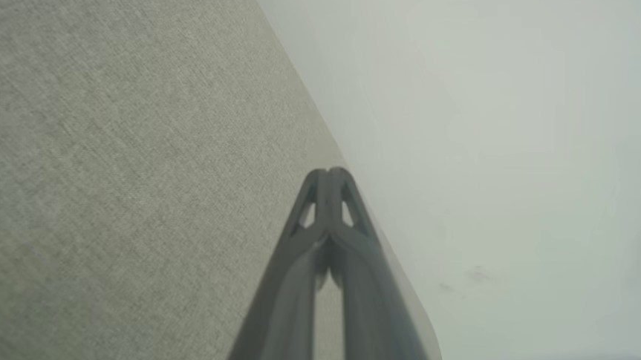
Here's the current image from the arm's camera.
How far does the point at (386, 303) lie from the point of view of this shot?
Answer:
0.068 metres
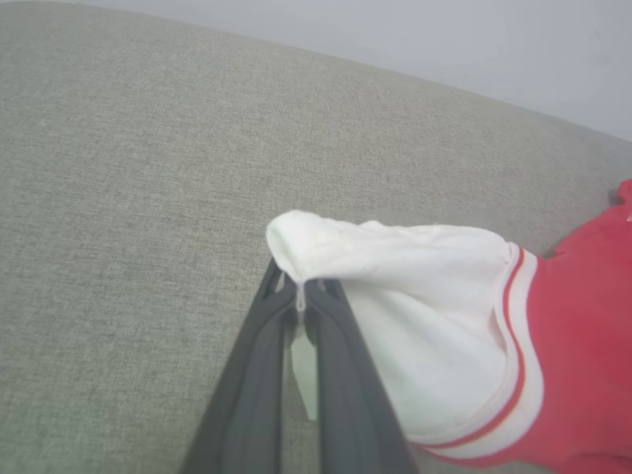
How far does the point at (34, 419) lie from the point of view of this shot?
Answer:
0.124 metres
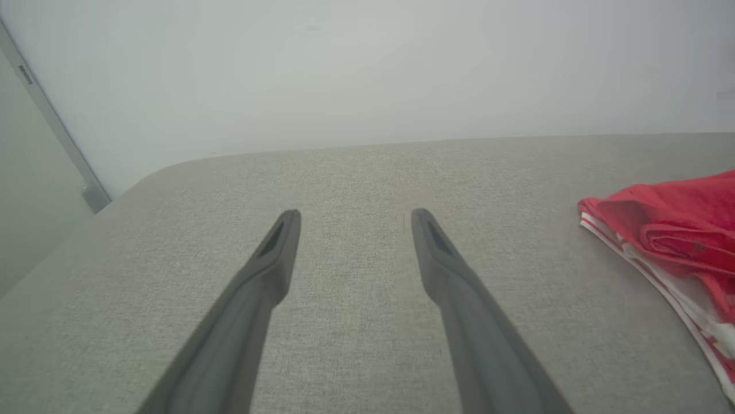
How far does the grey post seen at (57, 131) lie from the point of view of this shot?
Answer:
0.614 metres
